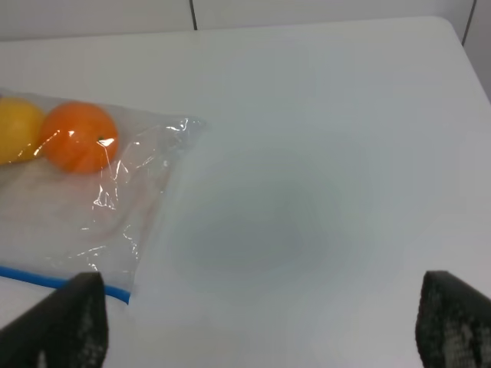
### Is the gripper more to the left than the bag @ (x=70, y=222) is? Answer yes or no.
No.

### Looking down the gripper's axis, how far ahead of the tips is the bag @ (x=70, y=222)? Tell me briefly.
0.308 meters from the fingertips.

